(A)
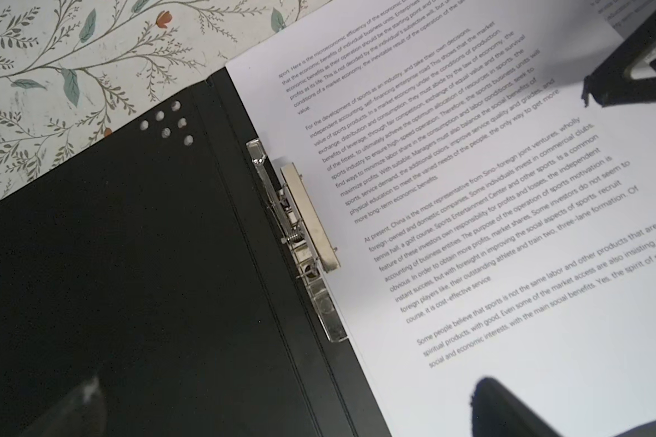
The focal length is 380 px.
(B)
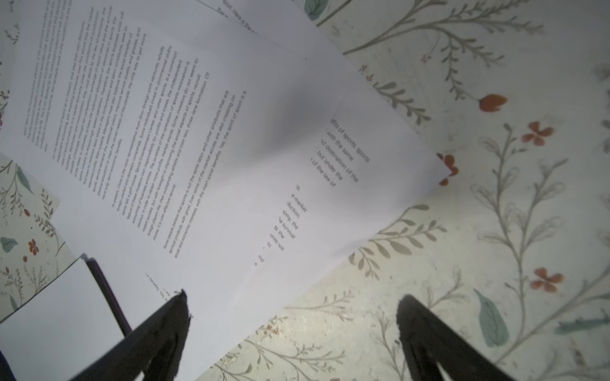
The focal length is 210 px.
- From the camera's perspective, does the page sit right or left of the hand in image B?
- left
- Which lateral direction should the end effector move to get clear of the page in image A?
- left
